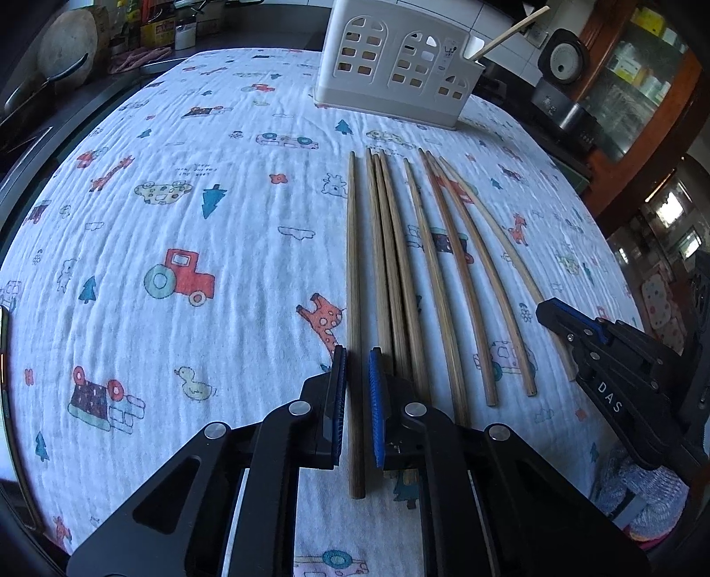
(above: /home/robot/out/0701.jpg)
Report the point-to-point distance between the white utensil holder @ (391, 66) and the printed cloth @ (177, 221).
Roughly 10.4 in.

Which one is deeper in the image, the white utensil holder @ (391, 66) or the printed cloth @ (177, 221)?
The white utensil holder is deeper.

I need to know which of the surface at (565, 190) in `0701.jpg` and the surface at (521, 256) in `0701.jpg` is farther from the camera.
My answer is the surface at (565, 190) in `0701.jpg`.

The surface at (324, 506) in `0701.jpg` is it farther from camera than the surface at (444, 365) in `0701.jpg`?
No

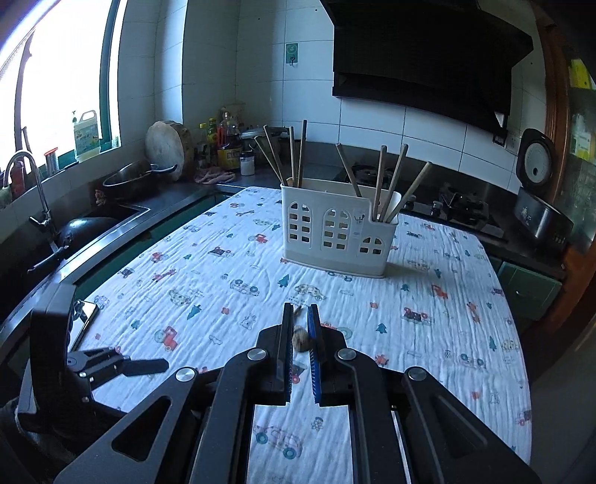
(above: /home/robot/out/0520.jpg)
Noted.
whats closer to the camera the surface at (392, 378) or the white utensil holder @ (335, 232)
Going with the surface at (392, 378).

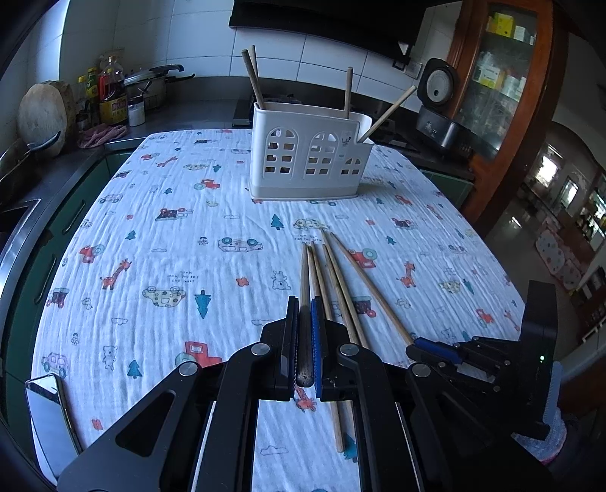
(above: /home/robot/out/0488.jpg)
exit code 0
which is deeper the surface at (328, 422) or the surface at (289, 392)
It's the surface at (328, 422).

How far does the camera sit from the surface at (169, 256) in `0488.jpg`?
Its depth is about 9.7 in.

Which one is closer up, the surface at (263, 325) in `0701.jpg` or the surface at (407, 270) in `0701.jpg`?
It looks like the surface at (263, 325) in `0701.jpg` is nearer.

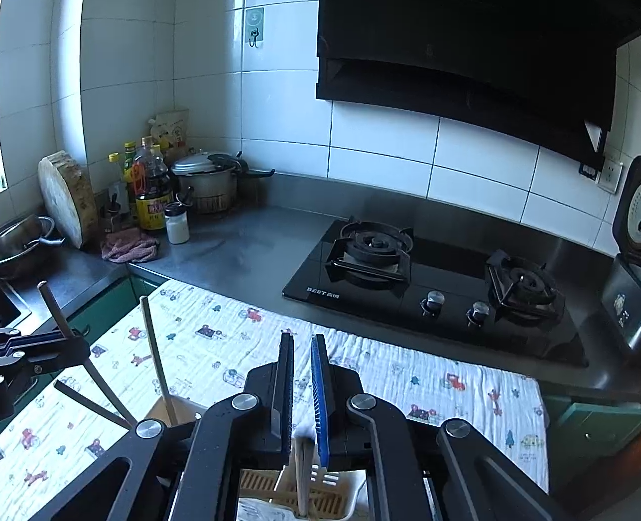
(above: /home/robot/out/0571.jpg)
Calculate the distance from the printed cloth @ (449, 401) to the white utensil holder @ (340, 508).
I'd say 11.3 in.

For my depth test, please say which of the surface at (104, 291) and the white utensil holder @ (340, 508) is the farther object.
The surface at (104, 291) lies farther out.

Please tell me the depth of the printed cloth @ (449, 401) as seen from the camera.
I'd say 16.2 in.

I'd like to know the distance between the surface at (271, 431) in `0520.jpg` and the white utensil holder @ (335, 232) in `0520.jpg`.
11.6 in or so.

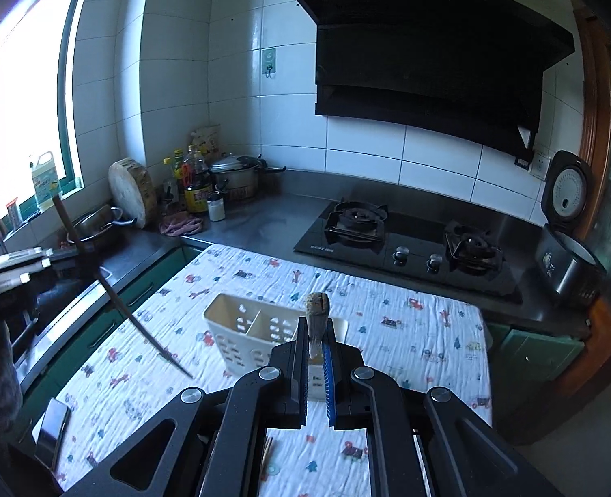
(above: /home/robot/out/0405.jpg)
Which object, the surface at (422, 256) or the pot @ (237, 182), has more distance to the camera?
The pot @ (237, 182), I'd say.

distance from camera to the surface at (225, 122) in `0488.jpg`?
About 25.7 in.

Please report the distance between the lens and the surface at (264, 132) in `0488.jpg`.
It's 11.1 in away.

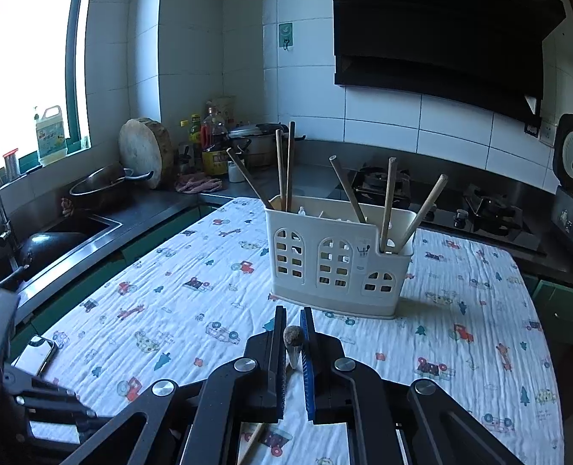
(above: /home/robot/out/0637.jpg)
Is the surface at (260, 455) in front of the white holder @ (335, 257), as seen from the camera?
Yes

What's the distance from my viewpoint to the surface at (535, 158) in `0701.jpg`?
It's about 15.3 in away.

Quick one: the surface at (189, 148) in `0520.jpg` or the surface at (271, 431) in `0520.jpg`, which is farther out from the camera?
I'd go with the surface at (189, 148) in `0520.jpg`.

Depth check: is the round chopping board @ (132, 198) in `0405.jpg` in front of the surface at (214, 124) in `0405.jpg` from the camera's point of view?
Yes

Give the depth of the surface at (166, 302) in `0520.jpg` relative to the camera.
12.9 in.

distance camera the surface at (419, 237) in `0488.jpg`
Close to 14.7 in.

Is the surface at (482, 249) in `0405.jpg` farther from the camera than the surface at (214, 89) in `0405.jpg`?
No

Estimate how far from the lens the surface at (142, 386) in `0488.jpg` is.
Roughly 5.5 in from the viewpoint.

